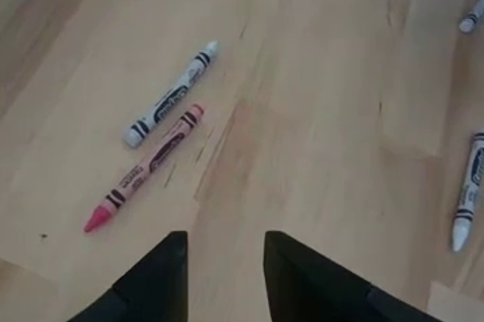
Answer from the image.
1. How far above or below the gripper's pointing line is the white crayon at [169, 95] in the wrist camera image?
1.4 centimetres up
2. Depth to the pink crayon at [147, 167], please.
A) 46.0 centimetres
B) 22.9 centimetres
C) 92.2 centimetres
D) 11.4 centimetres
B
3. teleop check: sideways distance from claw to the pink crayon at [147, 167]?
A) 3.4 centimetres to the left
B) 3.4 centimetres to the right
A
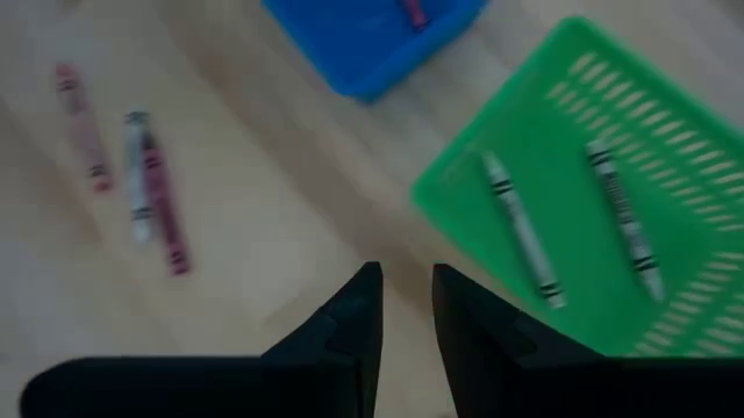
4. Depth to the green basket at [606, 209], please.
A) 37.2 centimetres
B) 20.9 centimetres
B
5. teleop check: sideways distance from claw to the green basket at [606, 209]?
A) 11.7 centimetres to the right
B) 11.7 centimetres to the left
A
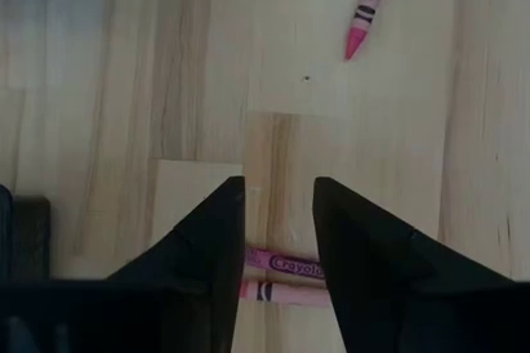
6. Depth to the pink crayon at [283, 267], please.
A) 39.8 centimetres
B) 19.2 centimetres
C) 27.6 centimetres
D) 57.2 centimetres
B
